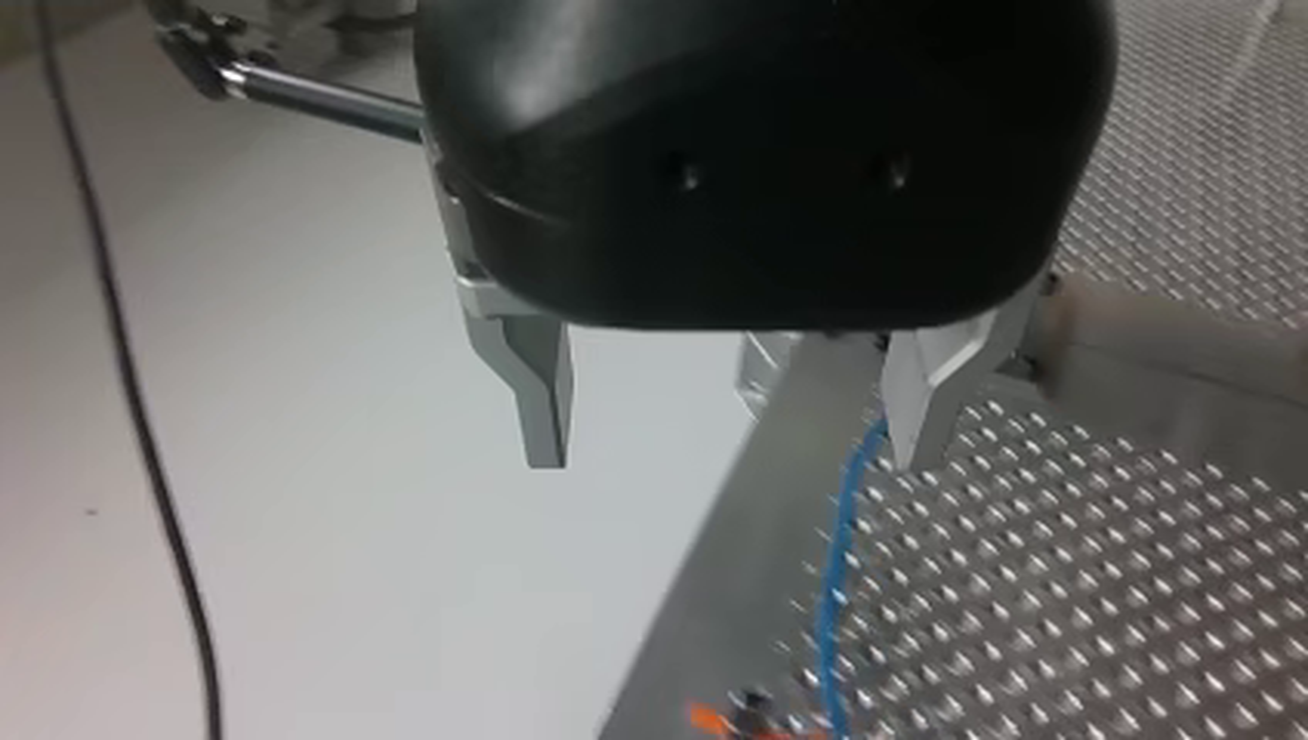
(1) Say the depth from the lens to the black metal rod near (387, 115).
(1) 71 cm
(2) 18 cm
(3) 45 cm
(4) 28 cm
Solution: (1)
